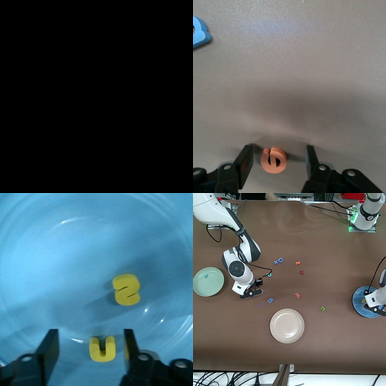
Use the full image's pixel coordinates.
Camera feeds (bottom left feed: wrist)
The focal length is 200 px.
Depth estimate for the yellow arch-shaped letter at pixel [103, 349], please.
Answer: About 7.2 in.
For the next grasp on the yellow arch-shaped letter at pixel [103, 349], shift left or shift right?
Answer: Right, as far as I can tell.
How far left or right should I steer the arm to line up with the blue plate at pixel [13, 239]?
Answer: From here, 2.1 in left.
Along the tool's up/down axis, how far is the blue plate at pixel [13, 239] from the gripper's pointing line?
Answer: You need 3.2 in up.
